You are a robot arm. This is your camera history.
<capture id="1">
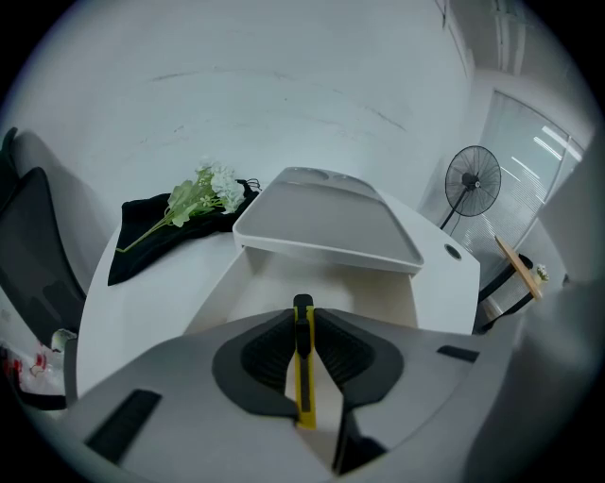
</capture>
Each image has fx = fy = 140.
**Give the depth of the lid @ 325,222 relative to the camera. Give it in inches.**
Roughly 6.1 in.

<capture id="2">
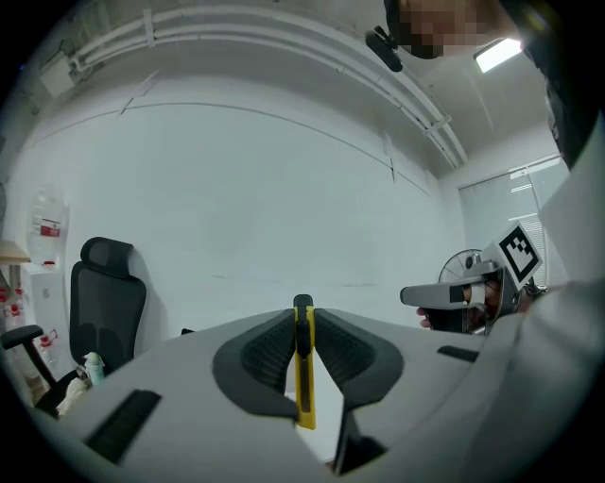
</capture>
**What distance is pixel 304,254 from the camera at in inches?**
30.9 in from the camera.

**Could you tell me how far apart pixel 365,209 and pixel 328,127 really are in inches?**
Estimated: 30.0 in.

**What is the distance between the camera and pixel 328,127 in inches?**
It's 39.1 in away.

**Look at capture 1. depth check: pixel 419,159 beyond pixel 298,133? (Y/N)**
Y.

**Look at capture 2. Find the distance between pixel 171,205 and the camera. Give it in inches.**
I'd estimate 22.4 in.

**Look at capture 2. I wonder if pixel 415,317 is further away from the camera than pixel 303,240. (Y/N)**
Y.

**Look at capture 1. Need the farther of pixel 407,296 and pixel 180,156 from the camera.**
Pixel 180,156 is deeper.

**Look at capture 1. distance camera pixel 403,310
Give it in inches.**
About 4.7 in from the camera.

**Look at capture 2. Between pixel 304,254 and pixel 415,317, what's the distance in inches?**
Estimated: 52.4 in.

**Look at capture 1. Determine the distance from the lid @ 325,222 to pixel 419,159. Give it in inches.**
I get 49.8 in.

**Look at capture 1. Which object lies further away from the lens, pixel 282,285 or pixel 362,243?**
Pixel 282,285, by depth.

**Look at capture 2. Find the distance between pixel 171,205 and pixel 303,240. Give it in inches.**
It's about 29.1 in.

